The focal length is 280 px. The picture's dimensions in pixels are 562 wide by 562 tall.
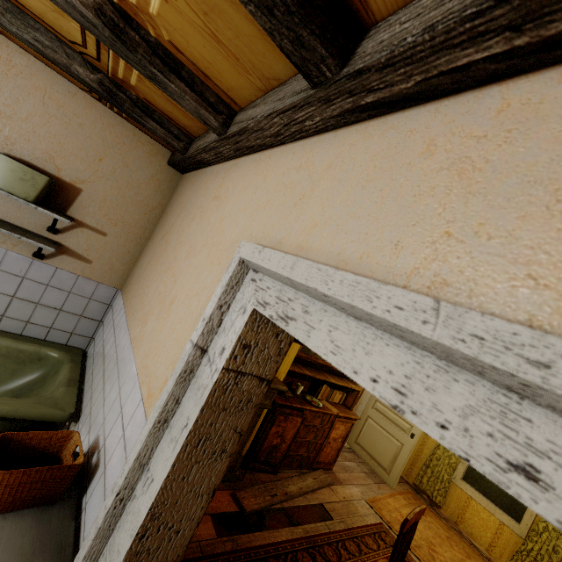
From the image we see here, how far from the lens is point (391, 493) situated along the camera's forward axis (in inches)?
187

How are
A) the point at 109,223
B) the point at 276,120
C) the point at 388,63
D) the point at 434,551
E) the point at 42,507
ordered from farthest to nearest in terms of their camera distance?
the point at 434,551, the point at 109,223, the point at 42,507, the point at 276,120, the point at 388,63

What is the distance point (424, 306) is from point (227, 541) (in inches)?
124

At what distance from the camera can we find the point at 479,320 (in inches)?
15.4

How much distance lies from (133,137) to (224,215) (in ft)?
5.99

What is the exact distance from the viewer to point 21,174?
205 cm

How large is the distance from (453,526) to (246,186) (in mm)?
6474

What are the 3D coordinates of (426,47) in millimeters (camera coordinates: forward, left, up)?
(589, -305, 489)

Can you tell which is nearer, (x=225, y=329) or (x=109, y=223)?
(x=225, y=329)

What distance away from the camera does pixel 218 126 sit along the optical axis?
4.78 ft

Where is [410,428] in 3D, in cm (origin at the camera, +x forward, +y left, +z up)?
(503, -232, -265)

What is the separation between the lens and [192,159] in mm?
2203

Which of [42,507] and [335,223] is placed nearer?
[335,223]

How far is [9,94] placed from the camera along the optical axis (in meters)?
2.13

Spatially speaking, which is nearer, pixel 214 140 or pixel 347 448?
pixel 214 140

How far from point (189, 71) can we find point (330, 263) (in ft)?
4.00

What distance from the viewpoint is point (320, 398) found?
14.6 feet

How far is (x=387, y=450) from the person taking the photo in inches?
203

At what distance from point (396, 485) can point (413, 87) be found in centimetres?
641

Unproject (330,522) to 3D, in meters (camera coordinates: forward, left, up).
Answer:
(3.38, -0.60, -2.91)

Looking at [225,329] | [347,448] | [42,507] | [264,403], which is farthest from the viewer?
[347,448]

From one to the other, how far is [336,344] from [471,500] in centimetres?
622

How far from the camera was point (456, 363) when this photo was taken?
426 mm
